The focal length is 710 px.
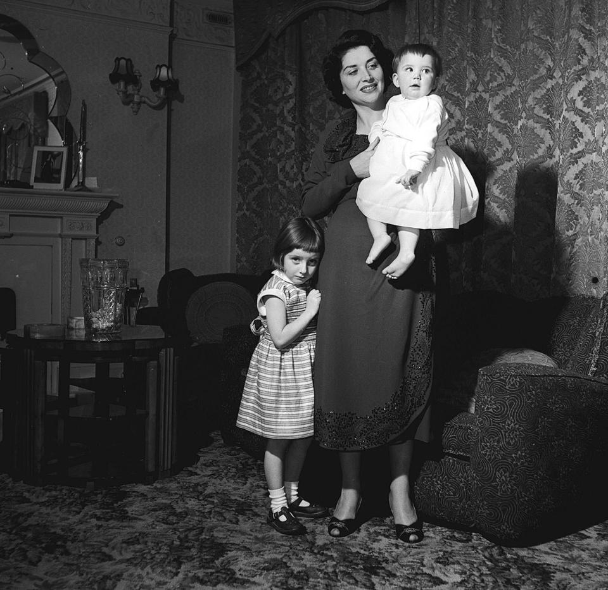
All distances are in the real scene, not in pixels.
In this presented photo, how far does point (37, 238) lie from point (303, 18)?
2337 millimetres

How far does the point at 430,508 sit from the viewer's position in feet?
7.59

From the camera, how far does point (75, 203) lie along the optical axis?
479 cm

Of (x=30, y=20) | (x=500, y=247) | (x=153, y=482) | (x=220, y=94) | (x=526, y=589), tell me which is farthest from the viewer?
(x=220, y=94)

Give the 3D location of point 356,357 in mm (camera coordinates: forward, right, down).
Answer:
(2123, 158, 189)

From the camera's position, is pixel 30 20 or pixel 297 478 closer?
pixel 297 478

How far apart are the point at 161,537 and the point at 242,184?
3579 mm

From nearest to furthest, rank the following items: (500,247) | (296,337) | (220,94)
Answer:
1. (296,337)
2. (500,247)
3. (220,94)

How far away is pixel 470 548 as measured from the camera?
7.18 ft

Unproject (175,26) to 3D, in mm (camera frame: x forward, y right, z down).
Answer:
(5344, -967, -2028)

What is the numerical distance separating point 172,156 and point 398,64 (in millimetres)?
3642

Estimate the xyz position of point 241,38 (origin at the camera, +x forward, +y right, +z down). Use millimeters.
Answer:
(5375, -473, -1949)

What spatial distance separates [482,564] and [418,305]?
78cm

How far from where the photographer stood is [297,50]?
4.87m

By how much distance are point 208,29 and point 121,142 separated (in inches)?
46.0

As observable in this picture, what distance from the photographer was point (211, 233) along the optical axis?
561 centimetres

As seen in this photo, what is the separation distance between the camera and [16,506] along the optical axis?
98.7 inches

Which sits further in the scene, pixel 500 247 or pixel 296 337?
pixel 500 247

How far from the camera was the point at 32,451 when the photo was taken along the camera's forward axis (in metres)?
2.76

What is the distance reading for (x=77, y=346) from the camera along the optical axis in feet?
8.69

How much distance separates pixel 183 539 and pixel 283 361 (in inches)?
25.2

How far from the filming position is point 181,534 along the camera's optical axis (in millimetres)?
2270

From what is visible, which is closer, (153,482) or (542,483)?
(542,483)
